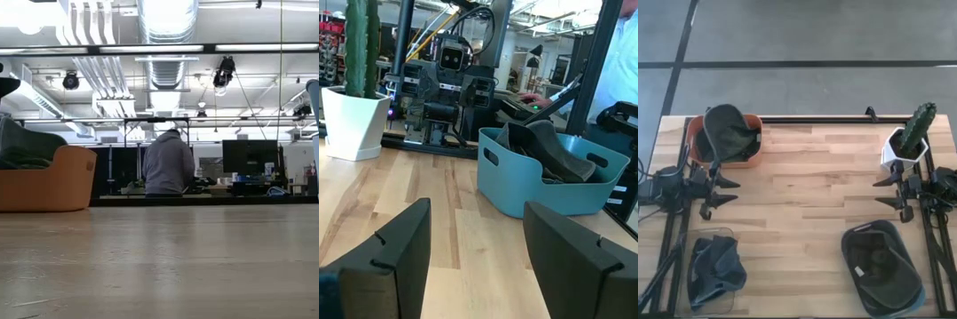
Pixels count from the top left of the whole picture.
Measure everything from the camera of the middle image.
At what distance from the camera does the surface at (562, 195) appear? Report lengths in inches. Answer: approximately 20.1 in
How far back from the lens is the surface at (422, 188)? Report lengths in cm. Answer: approximately 53.8 cm
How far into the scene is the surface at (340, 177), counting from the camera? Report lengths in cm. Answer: approximately 50.8 cm
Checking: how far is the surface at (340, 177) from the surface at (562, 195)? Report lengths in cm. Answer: approximately 39.9 cm
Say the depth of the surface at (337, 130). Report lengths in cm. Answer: approximately 57.9 cm
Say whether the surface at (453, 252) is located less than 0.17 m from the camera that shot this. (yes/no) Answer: no
